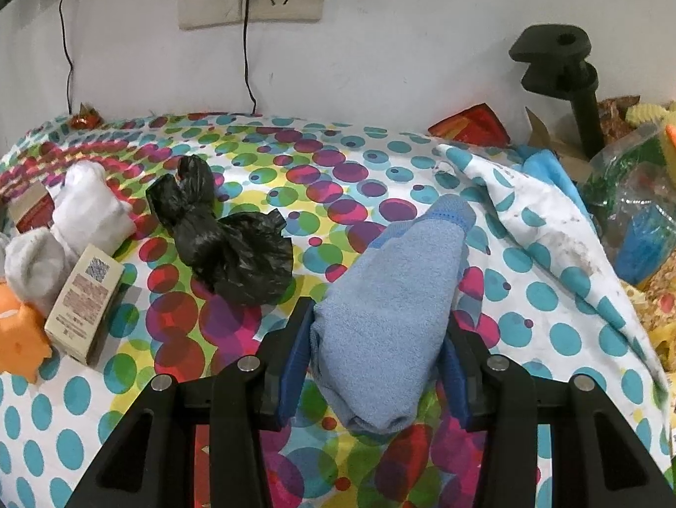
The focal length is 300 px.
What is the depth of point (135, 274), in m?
0.152
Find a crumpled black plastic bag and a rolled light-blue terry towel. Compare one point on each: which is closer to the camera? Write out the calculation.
Crumpled black plastic bag: pixel (225, 233), depth ≈ 14.8 cm
Rolled light-blue terry towel: pixel (397, 287), depth ≈ 10.2 cm
Depths: 10.2 < 14.8
Closer to the camera: rolled light-blue terry towel
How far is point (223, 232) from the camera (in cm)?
14.7
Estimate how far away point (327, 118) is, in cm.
32.6
